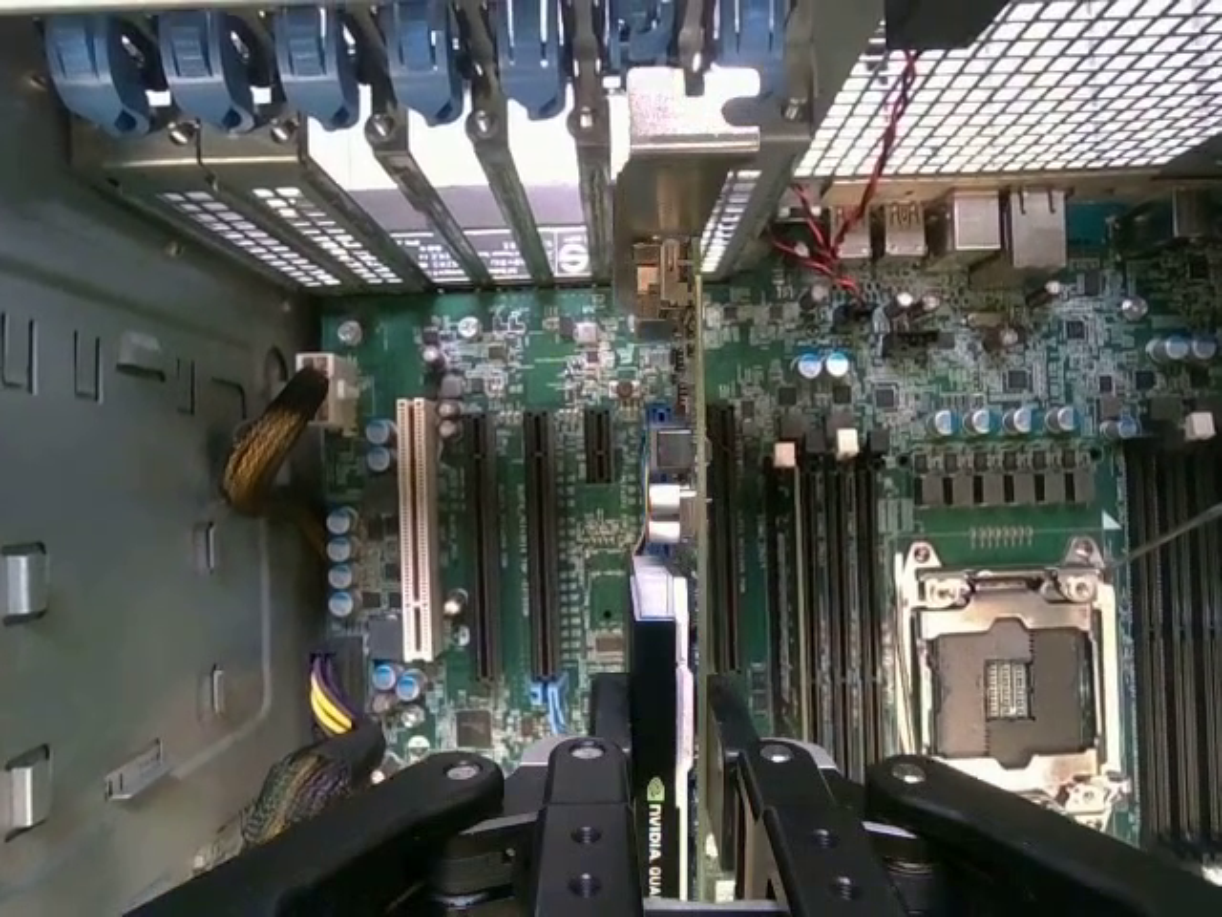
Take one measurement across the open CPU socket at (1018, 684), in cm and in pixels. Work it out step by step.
Actual size ~ 7.4 cm
Opposite edges: (902, 687), (1120, 682)
Apparent size = sqrt((1120 - 902)**2 + (687 - 682)**2) = 218 px
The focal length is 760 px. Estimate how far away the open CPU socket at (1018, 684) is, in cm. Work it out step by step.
Distance = focal length * actual size / apparent size = 760 * 7.4 / 218 = 25.8 cm
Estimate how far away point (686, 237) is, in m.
0.167
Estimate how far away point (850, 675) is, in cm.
25.4
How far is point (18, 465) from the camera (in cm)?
13.7
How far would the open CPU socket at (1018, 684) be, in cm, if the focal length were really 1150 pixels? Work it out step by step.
Distance = focal length * actual size / apparent size = 1150 * 7.4 / 218 = 39.0 cm
